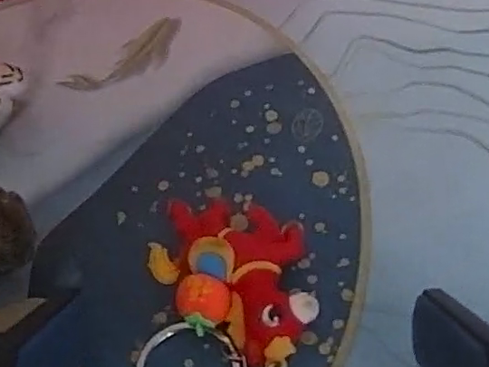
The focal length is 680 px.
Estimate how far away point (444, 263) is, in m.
0.184
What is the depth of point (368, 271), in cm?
18.8
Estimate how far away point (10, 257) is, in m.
0.187
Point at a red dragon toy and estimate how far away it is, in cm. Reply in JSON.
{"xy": [223, 275], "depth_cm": 17.9}
